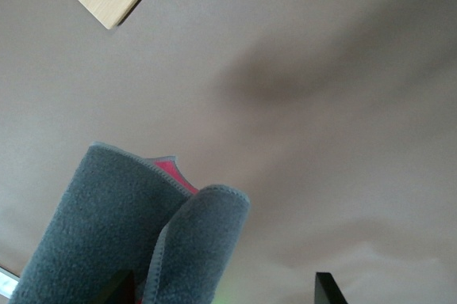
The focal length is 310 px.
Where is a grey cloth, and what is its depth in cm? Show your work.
Pixel: (119, 202)
Edges: (48, 228), (211, 298)
Size in the image = √((211 - 48)² + (298 - 228)²) = 177 px
Actual size ≈ 9.4 cm
Distance from the camera = focal length × actual size / size in the image = 310 × 9.4 / 177 = 16.5 cm
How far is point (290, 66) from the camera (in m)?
0.399
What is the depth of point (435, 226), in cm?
52.9
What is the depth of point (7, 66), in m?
0.445
